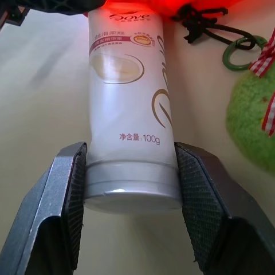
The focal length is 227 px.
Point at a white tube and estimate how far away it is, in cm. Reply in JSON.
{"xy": [127, 109], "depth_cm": 9.9}
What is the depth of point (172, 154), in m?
0.092
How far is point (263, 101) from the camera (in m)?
0.111
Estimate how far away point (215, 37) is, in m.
0.143
